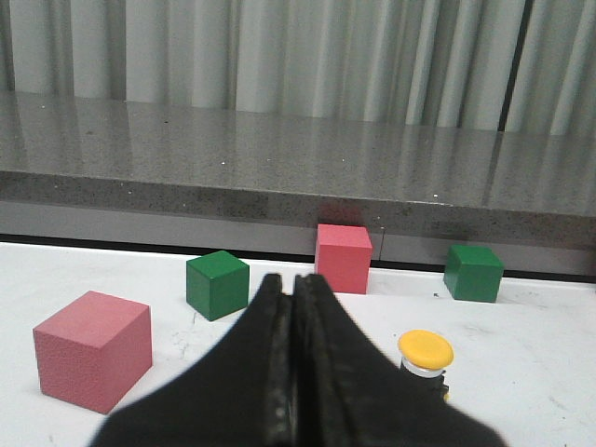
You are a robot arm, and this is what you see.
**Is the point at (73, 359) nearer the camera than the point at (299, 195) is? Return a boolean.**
true

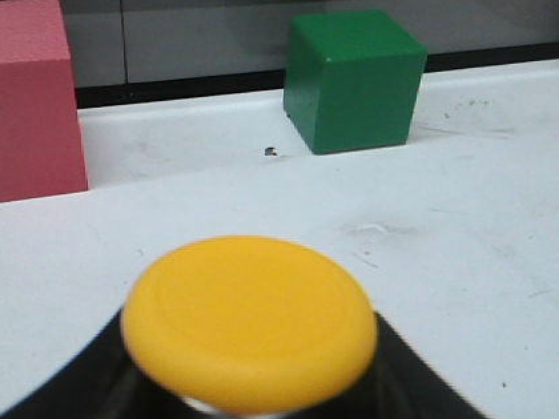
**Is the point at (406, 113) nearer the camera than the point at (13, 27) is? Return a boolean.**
false

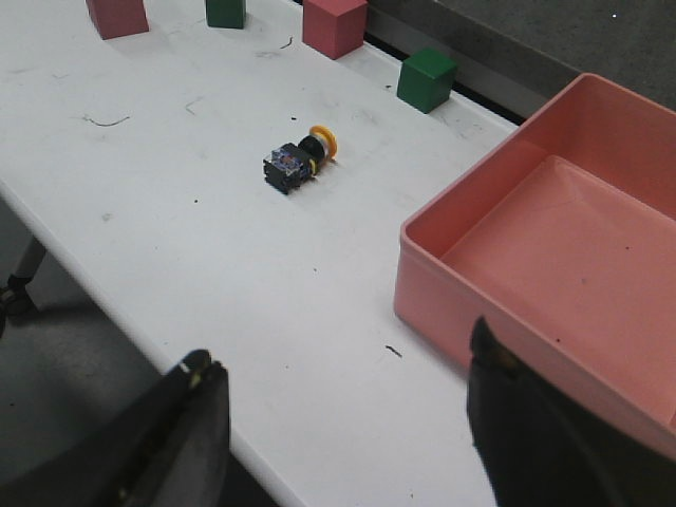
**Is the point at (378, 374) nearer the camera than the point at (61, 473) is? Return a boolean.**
false

